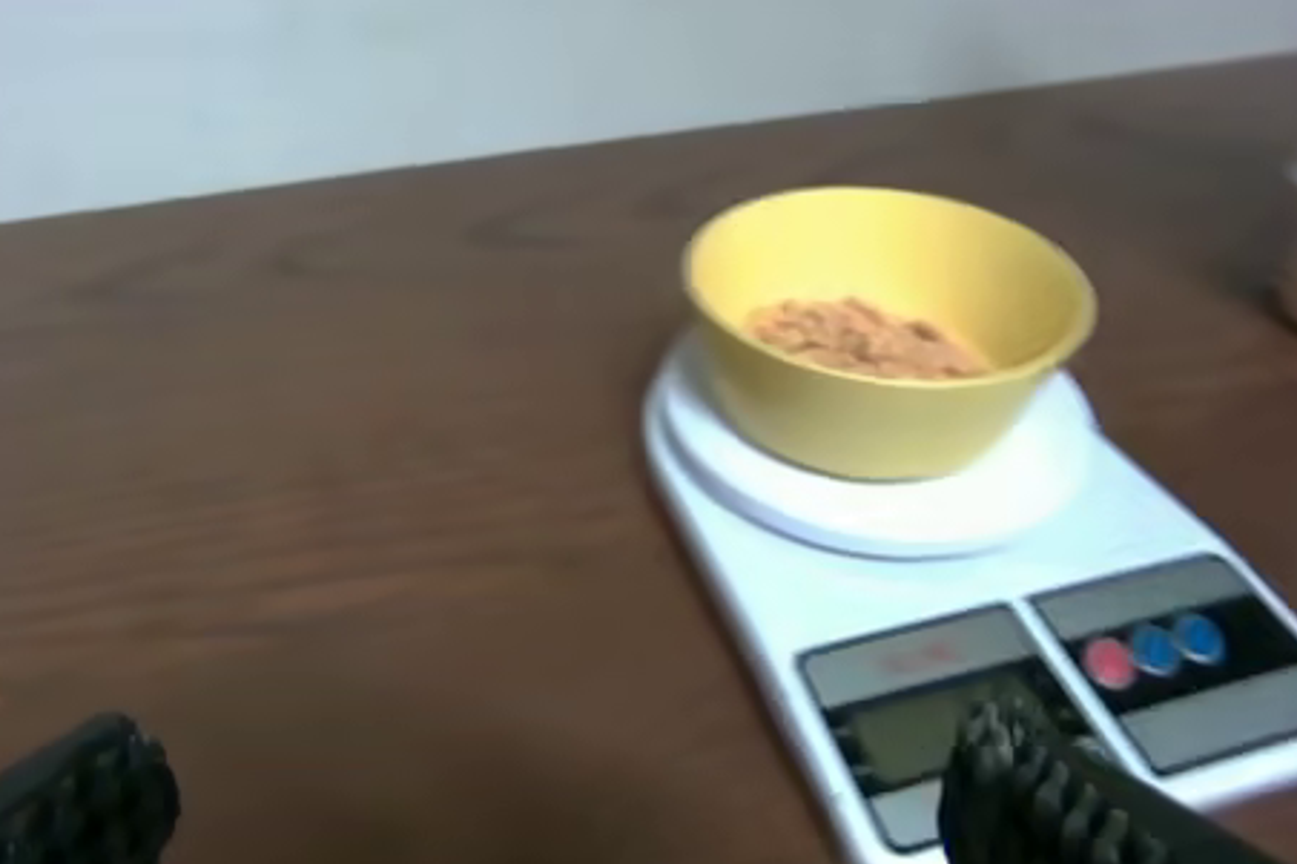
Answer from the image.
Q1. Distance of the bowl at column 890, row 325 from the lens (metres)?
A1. Approx. 0.325 m.

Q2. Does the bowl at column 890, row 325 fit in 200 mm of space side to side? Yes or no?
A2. Yes.

